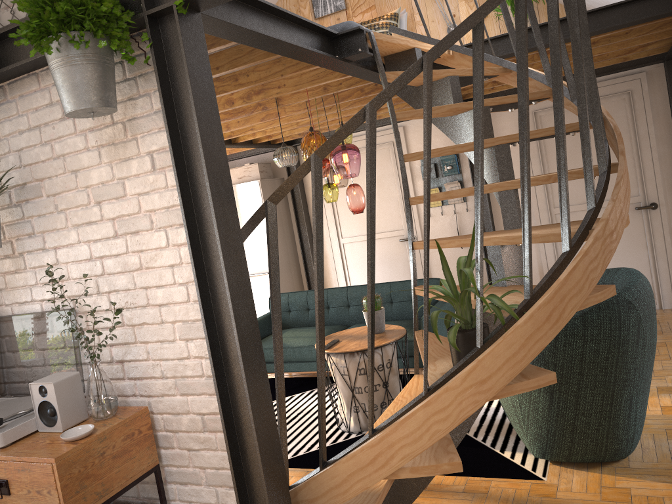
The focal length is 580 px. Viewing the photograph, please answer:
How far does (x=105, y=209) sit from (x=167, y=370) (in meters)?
0.67

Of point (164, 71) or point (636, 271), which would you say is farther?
point (636, 271)

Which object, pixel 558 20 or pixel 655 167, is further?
pixel 655 167

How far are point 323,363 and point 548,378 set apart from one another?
81cm

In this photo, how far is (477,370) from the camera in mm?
1988

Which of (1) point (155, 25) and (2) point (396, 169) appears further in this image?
(2) point (396, 169)

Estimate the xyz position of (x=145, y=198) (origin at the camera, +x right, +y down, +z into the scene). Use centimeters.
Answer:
(-72, -11, 218)

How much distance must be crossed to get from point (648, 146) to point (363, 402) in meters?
3.81

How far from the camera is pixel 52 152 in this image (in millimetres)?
2359

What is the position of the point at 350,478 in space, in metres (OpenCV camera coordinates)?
(0.05, 0.90, 2.08)

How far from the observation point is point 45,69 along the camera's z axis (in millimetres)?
2322

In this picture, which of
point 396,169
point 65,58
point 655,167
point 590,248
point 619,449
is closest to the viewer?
point 65,58

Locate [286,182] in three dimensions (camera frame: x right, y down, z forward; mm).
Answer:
(-180, -164, 2111)

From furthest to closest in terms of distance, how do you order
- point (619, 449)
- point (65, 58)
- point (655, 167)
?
point (655, 167), point (619, 449), point (65, 58)

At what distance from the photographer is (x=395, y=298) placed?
17.5 ft

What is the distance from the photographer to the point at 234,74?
3.50 meters

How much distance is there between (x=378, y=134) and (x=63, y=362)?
4.87 metres

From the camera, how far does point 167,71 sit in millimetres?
2017

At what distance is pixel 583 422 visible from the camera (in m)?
2.98

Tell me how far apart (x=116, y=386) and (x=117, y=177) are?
33.5 inches

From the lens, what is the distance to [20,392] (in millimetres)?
2567

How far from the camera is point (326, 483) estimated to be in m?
2.13

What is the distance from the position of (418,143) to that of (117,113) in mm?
4743
